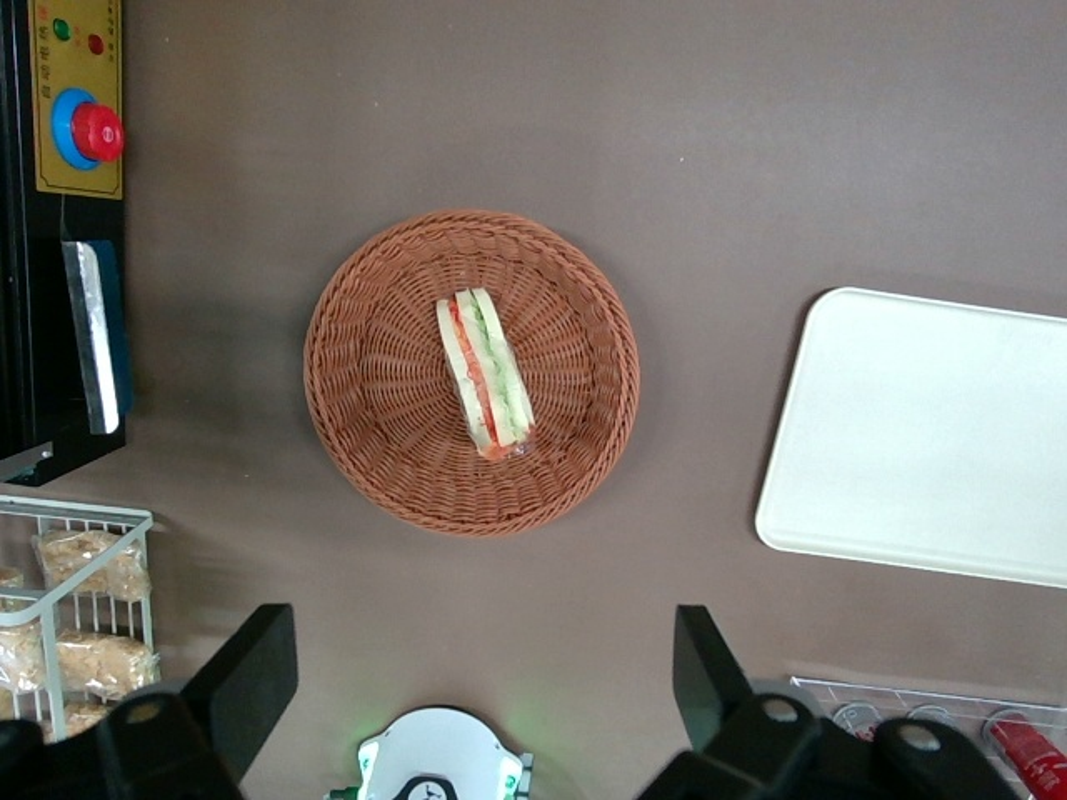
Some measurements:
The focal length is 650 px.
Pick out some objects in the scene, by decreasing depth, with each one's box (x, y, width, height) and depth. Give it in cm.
1. white wire basket: [0, 495, 155, 247]; 70.3 cm
2. plastic-wrapped bread: [57, 630, 101, 70]; 68.9 cm
3. plastic-wrapped bread: [35, 530, 115, 72]; 66.6 cm
4. white tray: [755, 288, 312, 299]; 62.0 cm
5. brown wicker basket: [305, 210, 334, 325]; 61.7 cm
6. wrapped sandwich: [437, 288, 97, 172]; 51.4 cm

